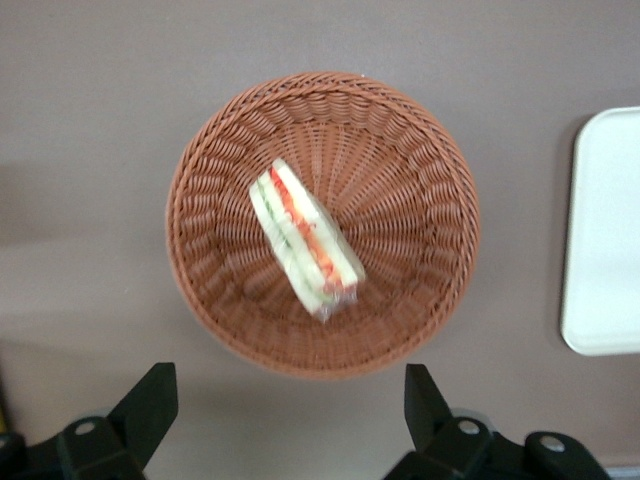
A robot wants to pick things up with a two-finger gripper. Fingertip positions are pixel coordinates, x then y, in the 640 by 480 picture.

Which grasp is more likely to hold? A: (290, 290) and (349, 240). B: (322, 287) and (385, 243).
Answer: A

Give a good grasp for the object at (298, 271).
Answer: [[281, 276], [342, 231]]

